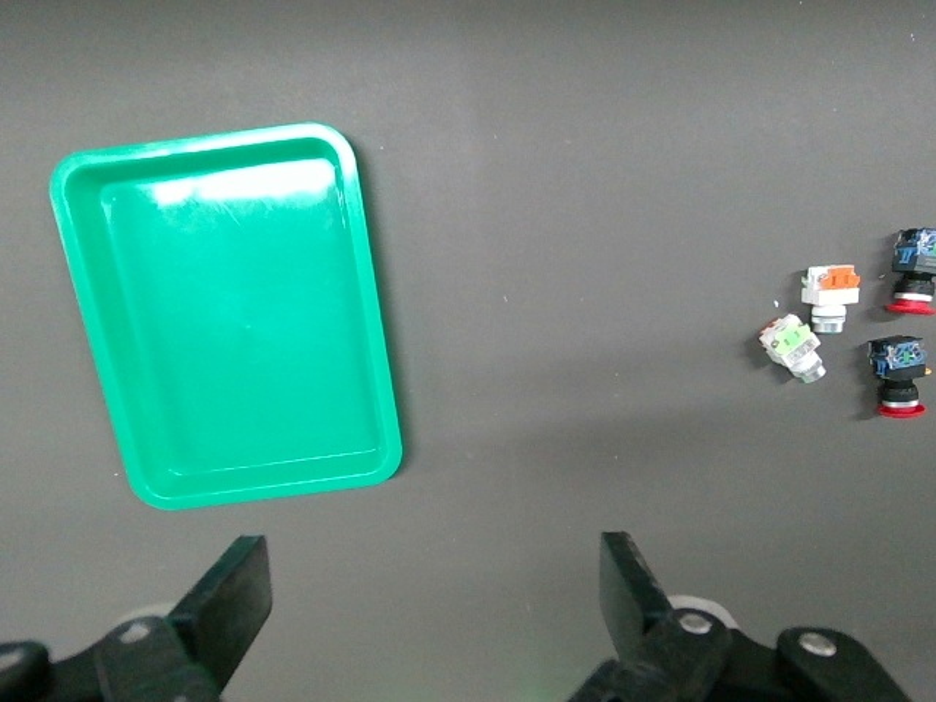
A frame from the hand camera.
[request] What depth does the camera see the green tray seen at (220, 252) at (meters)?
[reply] The camera sees the green tray seen at (220, 252) at a depth of 0.523 m.
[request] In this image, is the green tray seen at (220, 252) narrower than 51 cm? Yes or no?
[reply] Yes.
